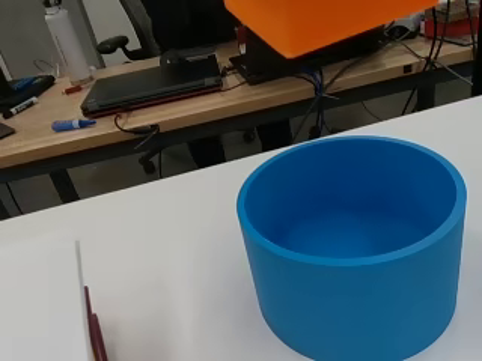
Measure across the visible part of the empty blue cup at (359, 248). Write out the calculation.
Real size: about 14.8 cm
Endpoints: (246, 248), (461, 248)
Size in the image = 461 - 246 = 215 px
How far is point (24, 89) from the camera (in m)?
1.38
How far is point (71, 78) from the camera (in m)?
1.36
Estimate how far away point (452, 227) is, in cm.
29.1
